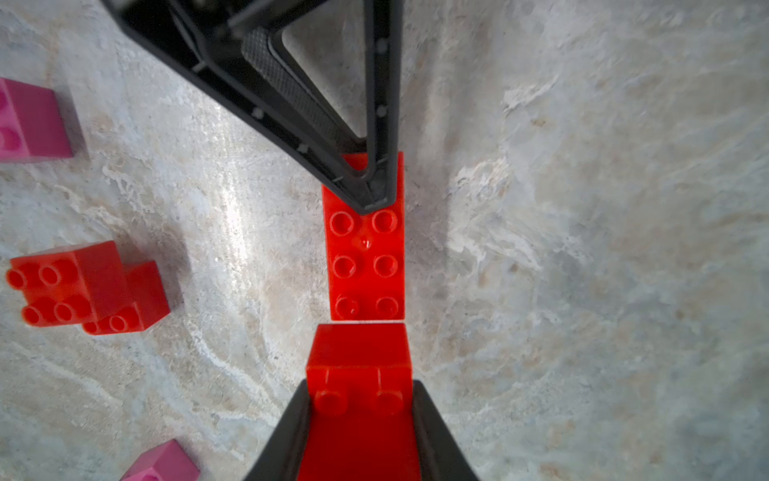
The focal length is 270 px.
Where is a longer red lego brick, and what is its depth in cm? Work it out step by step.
Pixel: (364, 239)
Endpoints: (326, 237), (404, 236)
Apparent span = sqrt((404 - 326)^2 + (237 - 236)^2) = 78 px
Real span: about 3.0 cm
Depth = focal length * real span / apparent span = 270 * 3.0 / 78 = 10.4 cm
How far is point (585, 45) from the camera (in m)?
0.121
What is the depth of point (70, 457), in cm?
19.4
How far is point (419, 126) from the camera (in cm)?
13.2
